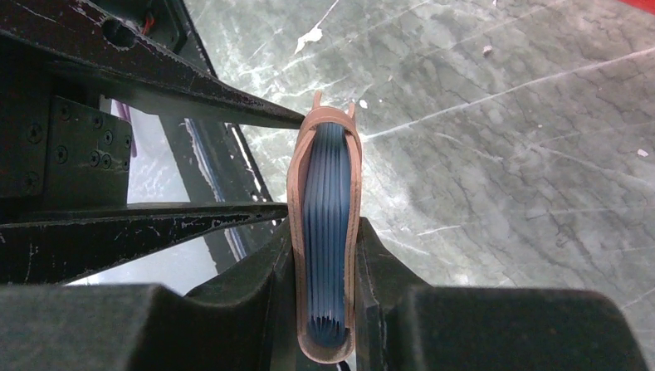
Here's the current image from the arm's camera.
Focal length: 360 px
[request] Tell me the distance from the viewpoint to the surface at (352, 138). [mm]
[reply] 135 mm
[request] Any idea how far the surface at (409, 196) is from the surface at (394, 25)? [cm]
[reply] 12.3 cm
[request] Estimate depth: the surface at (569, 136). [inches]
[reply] 7.4 in
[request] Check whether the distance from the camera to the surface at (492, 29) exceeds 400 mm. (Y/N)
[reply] N
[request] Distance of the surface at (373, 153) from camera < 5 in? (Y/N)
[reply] N
